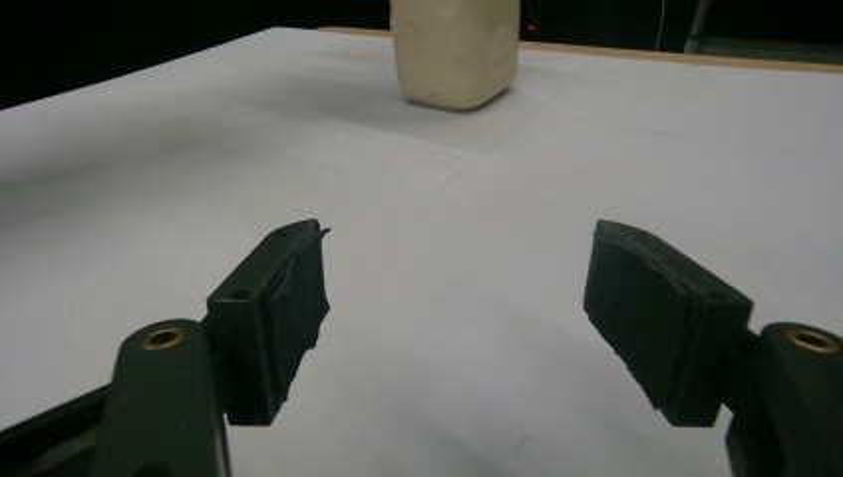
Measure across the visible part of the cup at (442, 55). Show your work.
True size: about 9.6 cm
Edges: (394, 55), (517, 55)
Size in pixels = 517 - 394 = 123 px
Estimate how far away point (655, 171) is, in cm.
24.5
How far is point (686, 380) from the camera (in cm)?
7.4
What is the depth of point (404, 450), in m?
0.13
